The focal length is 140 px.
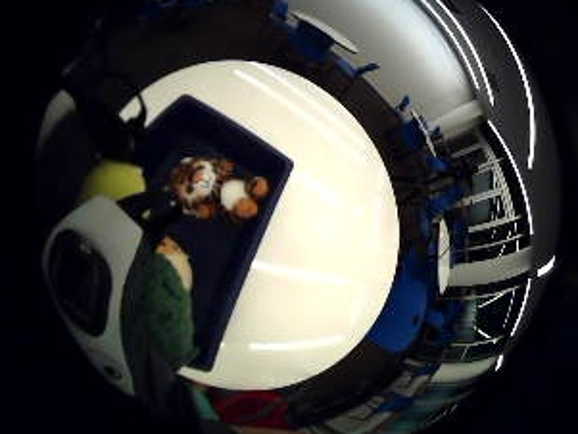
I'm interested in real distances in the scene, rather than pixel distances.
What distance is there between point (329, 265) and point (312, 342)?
219mm

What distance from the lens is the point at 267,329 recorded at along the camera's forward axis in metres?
0.264

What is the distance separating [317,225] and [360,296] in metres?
0.273

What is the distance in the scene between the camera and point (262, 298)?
270 millimetres

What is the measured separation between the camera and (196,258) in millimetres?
197

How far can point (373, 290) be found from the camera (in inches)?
16.07

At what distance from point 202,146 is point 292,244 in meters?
0.258

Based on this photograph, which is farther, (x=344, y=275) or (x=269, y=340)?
(x=344, y=275)

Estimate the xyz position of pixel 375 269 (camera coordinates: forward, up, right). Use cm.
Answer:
(41.8, -17.7, 28.5)

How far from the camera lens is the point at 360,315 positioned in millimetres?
373

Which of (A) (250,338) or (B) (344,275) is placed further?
(B) (344,275)

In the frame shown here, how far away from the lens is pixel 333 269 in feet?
1.136

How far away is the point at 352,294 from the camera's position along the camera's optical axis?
36.8cm

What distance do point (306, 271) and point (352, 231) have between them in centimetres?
17.7

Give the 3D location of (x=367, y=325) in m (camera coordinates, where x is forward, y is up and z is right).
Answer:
(0.385, -0.380, 0.270)

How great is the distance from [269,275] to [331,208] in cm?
21.9

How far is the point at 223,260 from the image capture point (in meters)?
0.215

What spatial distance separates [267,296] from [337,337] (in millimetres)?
271

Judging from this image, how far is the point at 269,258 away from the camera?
28.5 centimetres

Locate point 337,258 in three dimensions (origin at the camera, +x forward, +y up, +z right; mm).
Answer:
(354, -107, 123)
